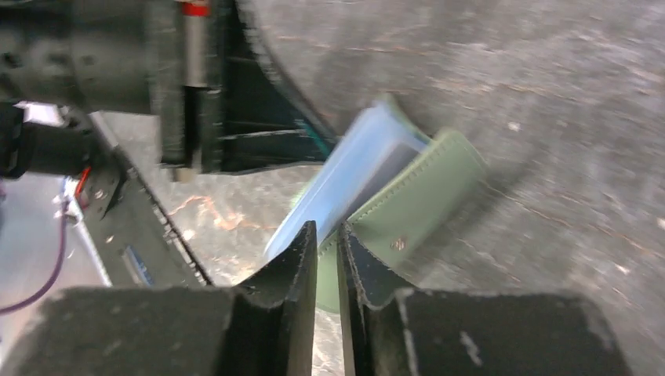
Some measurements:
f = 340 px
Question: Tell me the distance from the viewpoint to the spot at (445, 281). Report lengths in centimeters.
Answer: approx. 18.4 cm

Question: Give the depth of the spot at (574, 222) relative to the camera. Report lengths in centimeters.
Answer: approx. 15.5 cm

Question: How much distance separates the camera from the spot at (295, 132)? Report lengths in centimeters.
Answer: approx. 19.4 cm

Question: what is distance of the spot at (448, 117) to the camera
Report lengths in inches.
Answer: approx. 7.5 in

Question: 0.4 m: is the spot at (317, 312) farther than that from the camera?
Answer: no

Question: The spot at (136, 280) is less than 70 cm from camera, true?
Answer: yes

